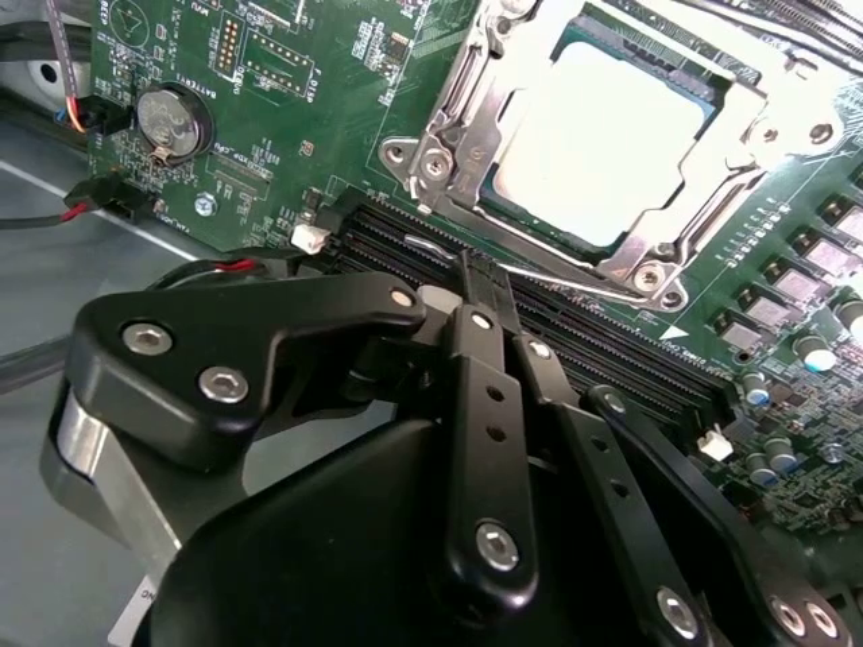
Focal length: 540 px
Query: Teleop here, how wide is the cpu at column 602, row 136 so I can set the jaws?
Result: 1.7 inches
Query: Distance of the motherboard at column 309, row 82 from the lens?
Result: 5.9 inches
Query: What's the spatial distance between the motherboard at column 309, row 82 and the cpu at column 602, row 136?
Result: 3.2 inches
